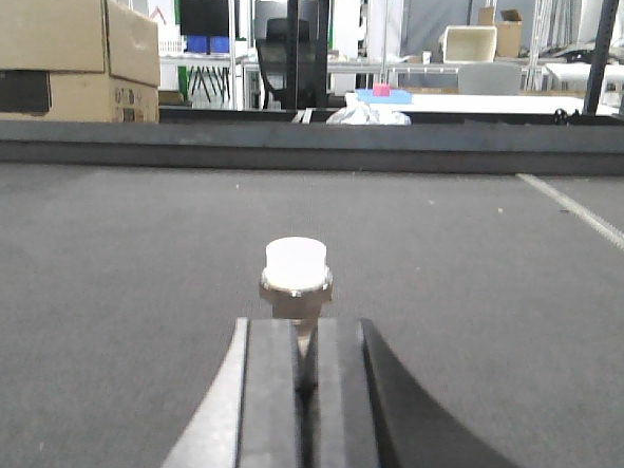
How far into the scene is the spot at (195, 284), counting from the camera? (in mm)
520 mm.

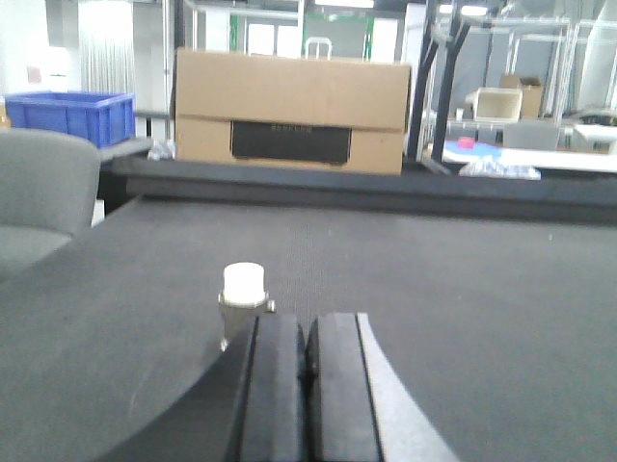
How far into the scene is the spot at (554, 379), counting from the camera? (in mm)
421 mm.

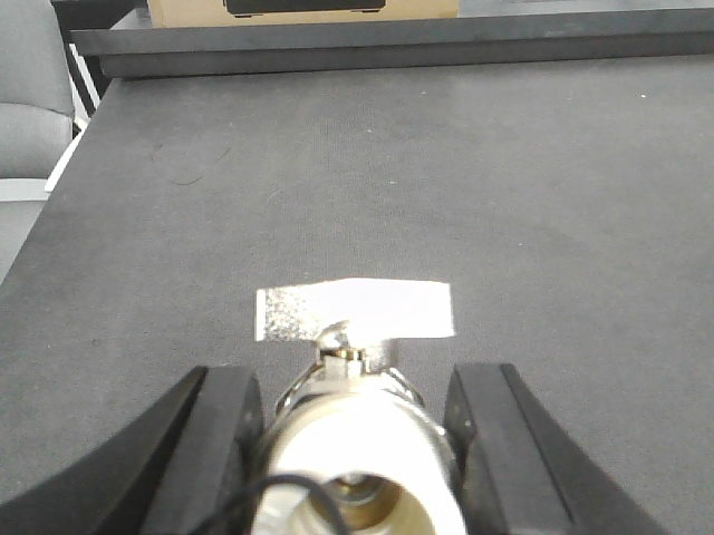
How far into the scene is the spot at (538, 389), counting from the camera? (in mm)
475 mm.

